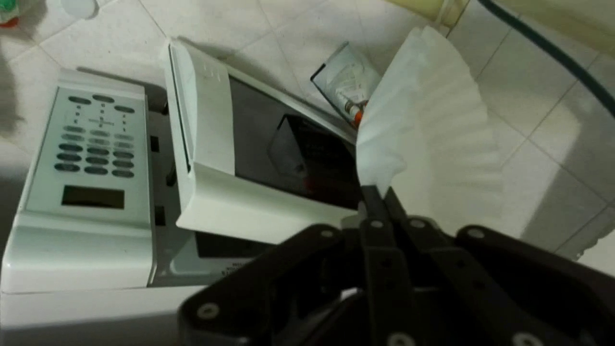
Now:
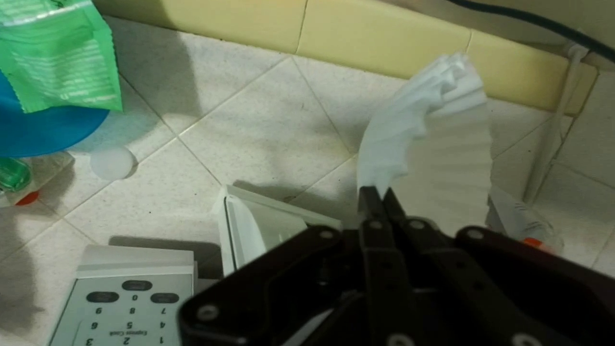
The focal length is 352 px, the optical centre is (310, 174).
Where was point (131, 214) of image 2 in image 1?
[94, 50]
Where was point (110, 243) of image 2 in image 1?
[78, 71]
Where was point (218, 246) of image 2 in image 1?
[164, 89]
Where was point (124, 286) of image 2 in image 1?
[94, 97]
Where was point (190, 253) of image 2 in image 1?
[142, 88]
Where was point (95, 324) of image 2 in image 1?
[77, 113]
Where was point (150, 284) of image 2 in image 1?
[113, 100]
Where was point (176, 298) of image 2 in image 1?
[132, 111]
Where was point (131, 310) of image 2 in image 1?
[101, 111]
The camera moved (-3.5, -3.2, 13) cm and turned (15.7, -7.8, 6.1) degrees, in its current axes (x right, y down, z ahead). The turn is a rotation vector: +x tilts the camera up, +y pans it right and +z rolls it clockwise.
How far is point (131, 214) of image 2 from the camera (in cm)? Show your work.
Match in image 1: (94, 50)
Lens distortion: small
Corrected for the turn = (94, 50) rotated by (-15.7, 7.8, -6.1) degrees = (158, 174)
Disparity in y = 174 - 214 = -40 px
Pixels from centre = 174 - 174 = 0 px
Depth = (focal length × move down - pixels from centre × move ahead) / disparity = (352 × (-3.2) - 0 × 13) / (-40) = (-1126.4 - 0) / (-40) = -1126.4 / (-40) = 28.2 cm
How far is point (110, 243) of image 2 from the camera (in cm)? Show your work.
Match in image 1: (78, 71)
Lens distortion: small
Corrected for the turn = (78, 71) rotated by (-15.7, 7.8, -6.1) degrees = (144, 194)
Disparity in y = 194 - 243 = -49 px
Pixels from centre = 194 - 174 = 20 px
Depth = (focal length × move down - pixels from centre × move ahead) / disparity = (352 × (-3.2) - 20 × 13) / (-49) = (-1126.4 - 260) / (-49) = -1386.4 / (-49) = 28.3 cm
